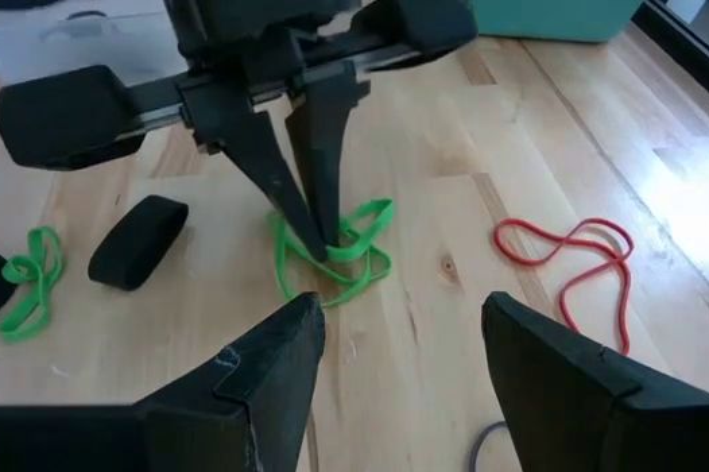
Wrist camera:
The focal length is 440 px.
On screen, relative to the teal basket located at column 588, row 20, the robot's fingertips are lower.
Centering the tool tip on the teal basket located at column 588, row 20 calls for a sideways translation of 7.0 inches to the right.
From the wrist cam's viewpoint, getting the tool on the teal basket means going up.
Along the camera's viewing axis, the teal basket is 14.7 inches out.
